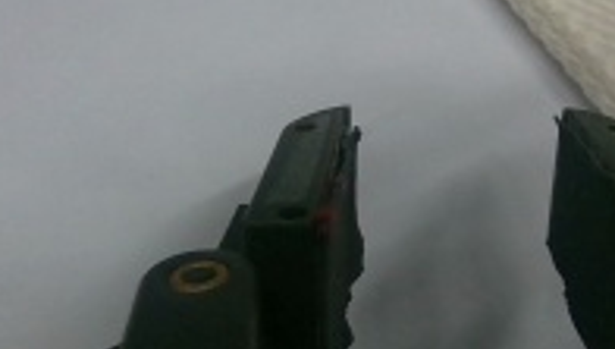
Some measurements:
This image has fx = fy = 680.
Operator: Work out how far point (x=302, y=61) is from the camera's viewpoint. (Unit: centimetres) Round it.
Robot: 15 centimetres
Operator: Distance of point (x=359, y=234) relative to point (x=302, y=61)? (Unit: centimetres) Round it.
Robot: 4 centimetres
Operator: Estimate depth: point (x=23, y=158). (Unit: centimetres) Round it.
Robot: 14 centimetres
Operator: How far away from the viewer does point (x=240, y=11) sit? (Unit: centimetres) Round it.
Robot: 15 centimetres
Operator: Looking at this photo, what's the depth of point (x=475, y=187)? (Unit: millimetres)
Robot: 130 millimetres
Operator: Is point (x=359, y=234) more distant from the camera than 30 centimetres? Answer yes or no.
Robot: no
